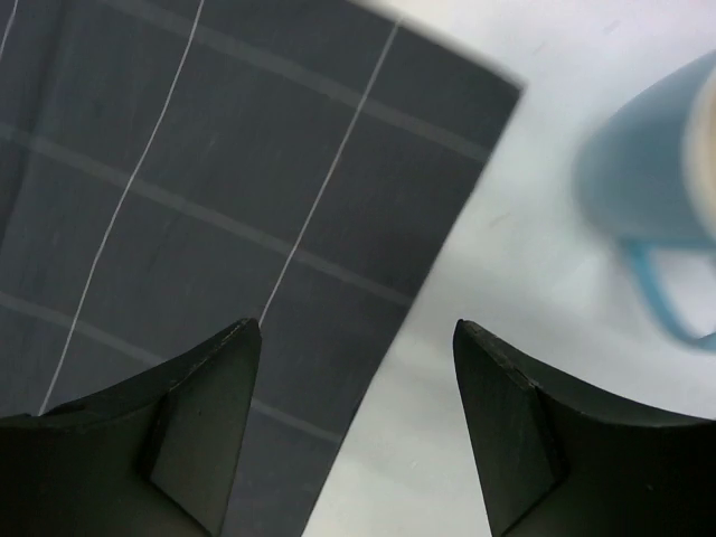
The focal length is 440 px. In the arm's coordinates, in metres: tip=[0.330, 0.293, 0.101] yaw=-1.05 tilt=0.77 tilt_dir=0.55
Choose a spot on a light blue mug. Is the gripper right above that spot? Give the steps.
Light blue mug: at (644, 170)
Going straight down, the gripper lands at: (361, 290)
Offset right in the image ≈ 0.113 m
Offset up in the image ≈ 0.056 m
Image right, in the arm's axes = (cos(yaw), sin(yaw)) = (cos(-1.05), sin(-1.05)) = (0.498, -0.867)
Image up, in the arm's axes = (-sin(yaw), cos(yaw)) = (0.867, 0.498)
Move = offset right · image right + offset up · image up = 0.113 · (0.498, -0.867) + 0.056 · (0.867, 0.498) = (0.105, -0.070) m
Target = tip + move = (0.330, 0.293) + (0.105, -0.070) = (0.435, 0.223) m
Length of the move = √(0.105² + (-0.070)²) = 0.126 m
Lined up (within 0.02 m)? 0.126 ≥ 0.02, so no
